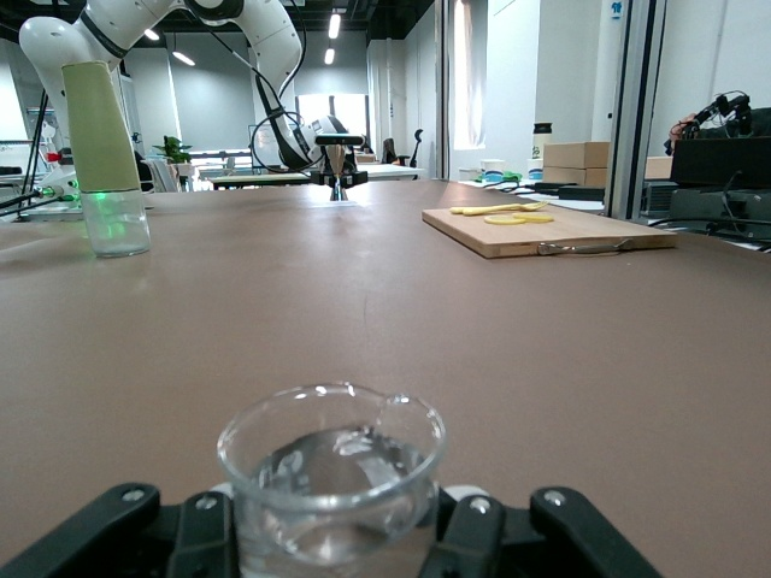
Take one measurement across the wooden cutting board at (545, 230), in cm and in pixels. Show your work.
Physical span ≈ 26.7 cm
Opposite edges: (445, 233), (657, 228)
Apparent span = √((657 - 445)² + (233 - 228)²) = 212 px
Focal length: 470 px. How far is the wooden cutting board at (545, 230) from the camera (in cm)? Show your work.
Distance from the camera = focal length × physical span / apparent span = 470 × 26.7 / 212 = 59.2 cm
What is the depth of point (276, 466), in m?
0.141
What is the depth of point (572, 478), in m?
0.171
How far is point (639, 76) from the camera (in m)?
0.649
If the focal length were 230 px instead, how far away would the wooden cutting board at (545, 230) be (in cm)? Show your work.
Distance from the camera = focal length × physical span / apparent span = 230 × 26.7 / 212 = 29.0 cm
